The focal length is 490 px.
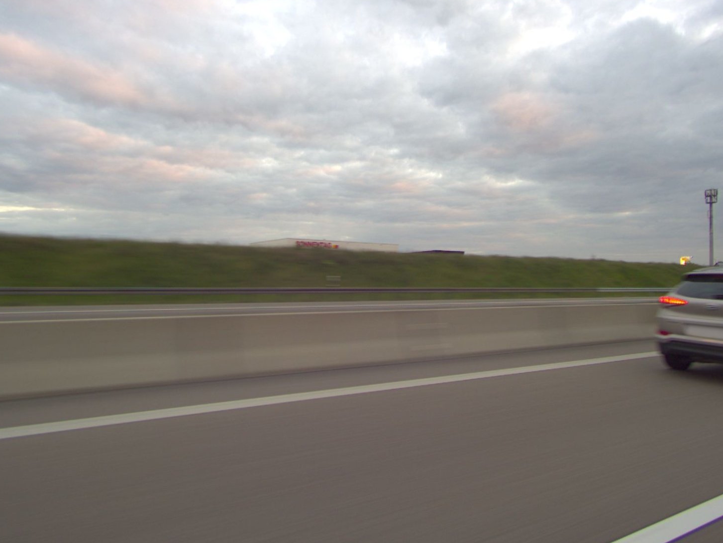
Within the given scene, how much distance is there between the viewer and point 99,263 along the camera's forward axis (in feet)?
87.1

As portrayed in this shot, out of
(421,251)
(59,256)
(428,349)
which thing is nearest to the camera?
(428,349)

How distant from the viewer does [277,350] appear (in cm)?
688

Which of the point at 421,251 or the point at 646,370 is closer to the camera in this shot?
the point at 646,370

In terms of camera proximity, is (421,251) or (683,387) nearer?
(683,387)

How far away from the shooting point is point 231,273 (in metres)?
29.8

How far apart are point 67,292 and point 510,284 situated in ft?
107

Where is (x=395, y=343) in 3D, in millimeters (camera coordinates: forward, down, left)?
(8031, 1126, -557)

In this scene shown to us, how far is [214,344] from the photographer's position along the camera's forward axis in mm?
6420

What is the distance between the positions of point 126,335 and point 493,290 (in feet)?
103

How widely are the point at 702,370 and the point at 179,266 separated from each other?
27110 mm

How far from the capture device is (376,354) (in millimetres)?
7664

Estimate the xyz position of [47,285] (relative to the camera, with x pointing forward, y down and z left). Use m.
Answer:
(23.60, 0.67, 15.56)

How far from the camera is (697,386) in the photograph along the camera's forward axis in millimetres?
5304

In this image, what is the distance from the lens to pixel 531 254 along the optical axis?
4944 cm

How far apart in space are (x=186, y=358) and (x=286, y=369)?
4.42ft

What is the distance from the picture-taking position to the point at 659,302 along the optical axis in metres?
5.47

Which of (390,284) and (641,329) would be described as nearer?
(641,329)

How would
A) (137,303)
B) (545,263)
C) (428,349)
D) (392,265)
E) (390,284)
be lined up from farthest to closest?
(545,263) > (392,265) > (390,284) > (137,303) > (428,349)

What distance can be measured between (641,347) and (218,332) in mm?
5064

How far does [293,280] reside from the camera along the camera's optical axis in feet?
104

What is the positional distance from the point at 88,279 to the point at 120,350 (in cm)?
2219

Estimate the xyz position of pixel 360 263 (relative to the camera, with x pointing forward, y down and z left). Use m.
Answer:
(36.07, -0.54, 0.15)
